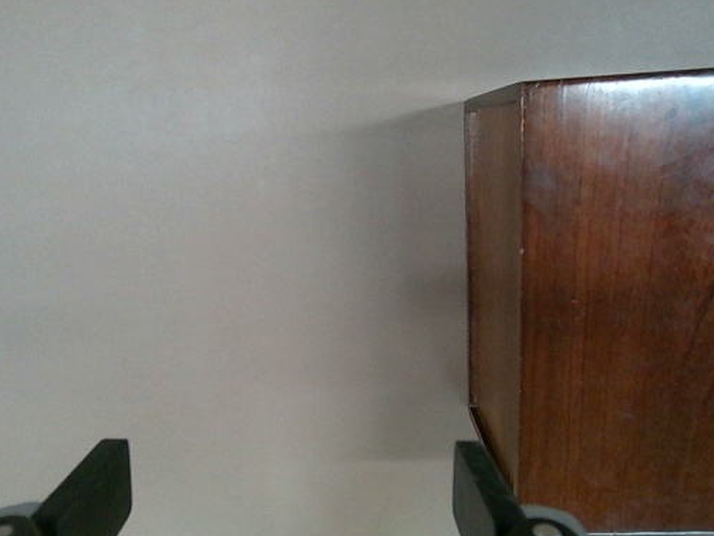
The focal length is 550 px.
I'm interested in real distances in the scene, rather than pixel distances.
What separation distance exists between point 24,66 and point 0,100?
0.047 m

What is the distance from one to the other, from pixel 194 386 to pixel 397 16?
1.527 feet

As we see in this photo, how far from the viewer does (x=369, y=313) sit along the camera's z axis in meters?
0.620

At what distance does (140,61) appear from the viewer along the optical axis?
1.840 ft

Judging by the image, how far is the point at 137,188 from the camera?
0.591 meters

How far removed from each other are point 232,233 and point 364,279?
0.506 ft

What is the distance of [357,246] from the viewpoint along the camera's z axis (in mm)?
603

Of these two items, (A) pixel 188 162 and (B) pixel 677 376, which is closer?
(B) pixel 677 376

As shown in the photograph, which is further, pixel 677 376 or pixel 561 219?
pixel 677 376

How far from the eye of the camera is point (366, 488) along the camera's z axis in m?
0.670

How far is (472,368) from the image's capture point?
0.605 m

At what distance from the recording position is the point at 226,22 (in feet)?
1.811

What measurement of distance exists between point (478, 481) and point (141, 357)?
584 millimetres

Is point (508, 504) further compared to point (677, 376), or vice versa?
point (677, 376)

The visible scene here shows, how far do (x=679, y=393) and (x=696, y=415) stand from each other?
23 mm

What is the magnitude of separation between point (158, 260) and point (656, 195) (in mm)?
485

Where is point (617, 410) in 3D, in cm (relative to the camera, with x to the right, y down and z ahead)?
(19.2, 10.5, 41.6)

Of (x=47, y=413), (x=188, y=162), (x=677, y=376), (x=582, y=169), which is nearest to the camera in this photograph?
(x=582, y=169)

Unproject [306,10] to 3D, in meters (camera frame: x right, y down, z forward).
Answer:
(-0.051, -0.260, 0.549)

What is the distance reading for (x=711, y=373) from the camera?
1.338ft

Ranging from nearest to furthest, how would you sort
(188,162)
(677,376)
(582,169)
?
(582,169), (677,376), (188,162)

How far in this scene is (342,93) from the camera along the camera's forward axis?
56.7 centimetres

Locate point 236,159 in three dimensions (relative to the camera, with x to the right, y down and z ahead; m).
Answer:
(-0.129, -0.116, 0.584)
